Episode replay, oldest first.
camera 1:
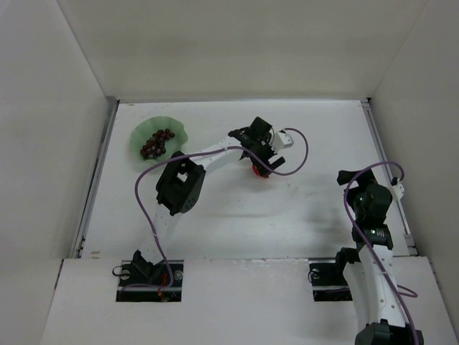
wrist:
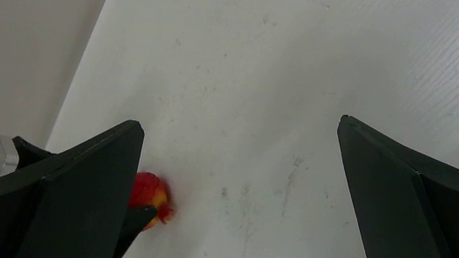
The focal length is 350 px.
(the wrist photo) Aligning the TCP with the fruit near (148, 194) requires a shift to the left.
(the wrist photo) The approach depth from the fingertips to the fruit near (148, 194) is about 6.4 cm.
